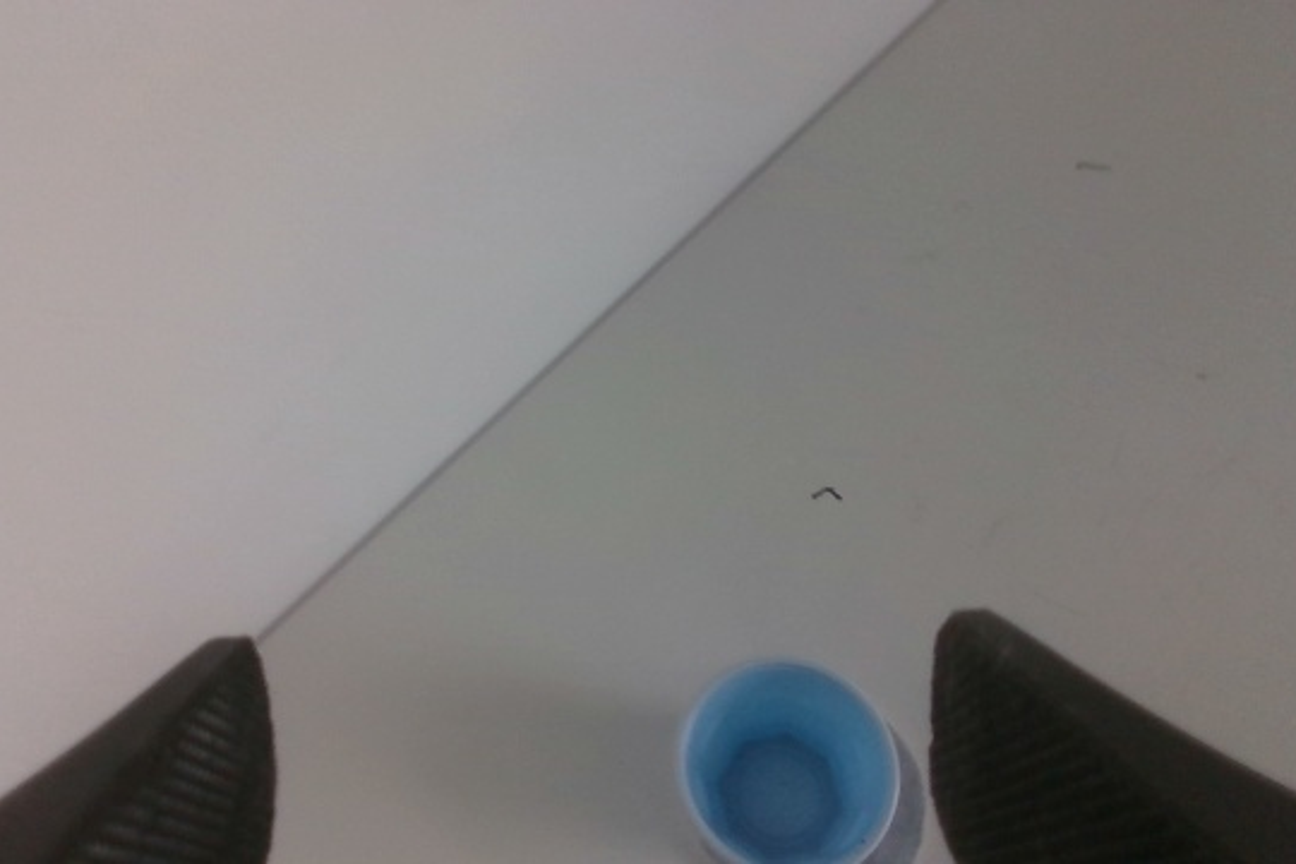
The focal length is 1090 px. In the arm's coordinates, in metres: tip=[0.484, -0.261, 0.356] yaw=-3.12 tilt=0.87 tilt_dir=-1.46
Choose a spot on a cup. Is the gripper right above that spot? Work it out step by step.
Cup: at (783, 769)
Going straight down, the gripper lands: below the picture
Error right in the picture ≈ 0.041 m
Error up in the picture ≈ 0.059 m
Picture right, in the arm's axes = (cos(yaw), sin(yaw)) = (cos(-3.12), sin(-3.12)) = (-1.000, -0.022)
Picture up, in the arm's axes = (-sin(yaw), cos(yaw)) = (0.022, -1.000)
Move = error right × picture right + error up × picture up = 0.041 × (-1.000, -0.022) + 0.059 × (0.022, -1.000) = (-0.040, -0.060) m
Goal = tip + move = (0.484, -0.261) + (-0.040, -0.060) = (0.444, -0.321) m
Length of the move = √((-0.040)² + (-0.060)²) = 0.072 m
Lined up (within 0.02 m)? 0.072 ≥ 0.02, so no
